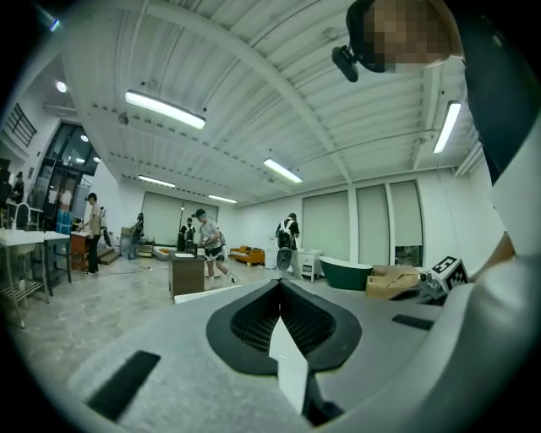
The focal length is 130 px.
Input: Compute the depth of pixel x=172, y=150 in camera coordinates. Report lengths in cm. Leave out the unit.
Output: 230.2
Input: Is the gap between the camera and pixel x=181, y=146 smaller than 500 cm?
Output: yes
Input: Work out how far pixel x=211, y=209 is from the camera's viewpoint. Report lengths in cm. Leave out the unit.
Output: 591.2
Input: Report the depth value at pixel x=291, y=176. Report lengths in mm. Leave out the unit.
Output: 2838
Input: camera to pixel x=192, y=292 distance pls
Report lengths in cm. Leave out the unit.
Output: 154.3
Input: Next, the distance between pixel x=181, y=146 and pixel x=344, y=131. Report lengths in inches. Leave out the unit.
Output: 116.2
